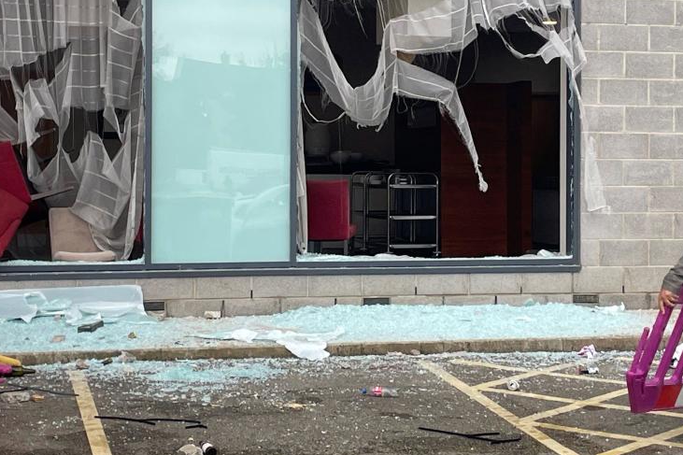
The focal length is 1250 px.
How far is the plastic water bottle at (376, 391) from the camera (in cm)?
848.4
